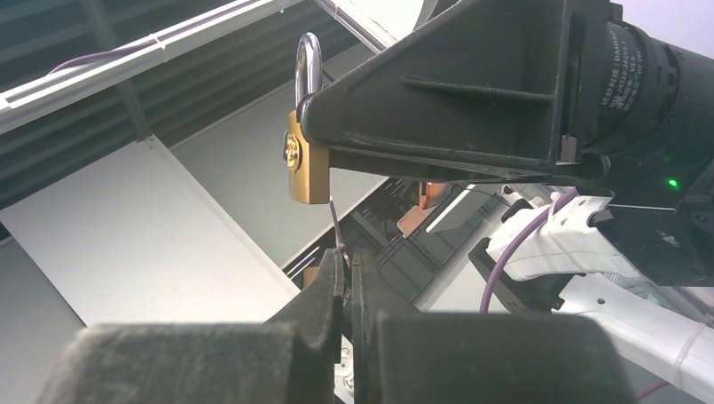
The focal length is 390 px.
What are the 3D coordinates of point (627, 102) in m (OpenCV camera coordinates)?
(0.112, -0.041, 0.158)

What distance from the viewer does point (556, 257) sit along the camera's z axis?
0.331 metres

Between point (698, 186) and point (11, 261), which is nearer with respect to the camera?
point (698, 186)

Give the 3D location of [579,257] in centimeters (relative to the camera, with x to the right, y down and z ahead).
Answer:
(17.6, 4.4, 30.2)

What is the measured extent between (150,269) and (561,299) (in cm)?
215.3

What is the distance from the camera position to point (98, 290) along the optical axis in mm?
1965

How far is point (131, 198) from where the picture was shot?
2.224m

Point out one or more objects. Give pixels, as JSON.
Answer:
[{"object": "key", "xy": [336, 226]}]

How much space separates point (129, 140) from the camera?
7.801ft

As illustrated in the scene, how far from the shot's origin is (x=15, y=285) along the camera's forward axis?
196.2 cm

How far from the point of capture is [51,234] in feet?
6.683

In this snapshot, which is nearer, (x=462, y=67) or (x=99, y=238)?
(x=462, y=67)

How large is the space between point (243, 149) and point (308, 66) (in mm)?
2776

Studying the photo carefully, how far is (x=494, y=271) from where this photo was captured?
0.398 meters

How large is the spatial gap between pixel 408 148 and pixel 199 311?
7.125 ft

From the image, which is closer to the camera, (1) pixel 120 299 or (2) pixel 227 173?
(1) pixel 120 299

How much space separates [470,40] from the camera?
0.128 meters

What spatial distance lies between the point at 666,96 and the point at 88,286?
7.894 ft
